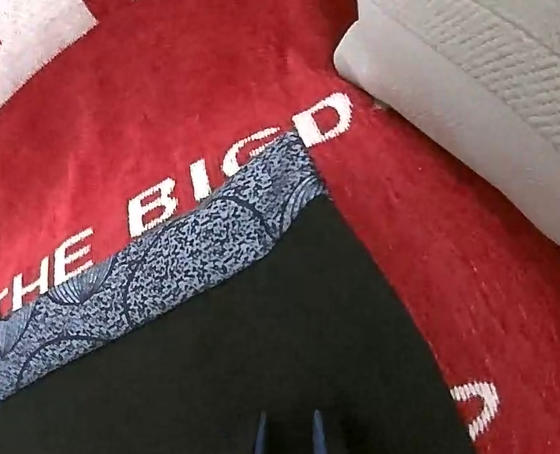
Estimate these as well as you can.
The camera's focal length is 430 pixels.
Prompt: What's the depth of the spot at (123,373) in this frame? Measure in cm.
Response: 13.6 centimetres

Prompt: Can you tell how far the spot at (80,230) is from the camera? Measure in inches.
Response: 7.8 inches

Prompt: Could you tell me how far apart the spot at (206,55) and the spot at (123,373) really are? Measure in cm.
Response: 13.7 centimetres

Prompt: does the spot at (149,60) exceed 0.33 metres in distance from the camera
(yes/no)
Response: no

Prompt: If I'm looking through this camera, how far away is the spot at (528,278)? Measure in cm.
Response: 11.7 centimetres

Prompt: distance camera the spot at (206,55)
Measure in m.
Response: 0.179 metres

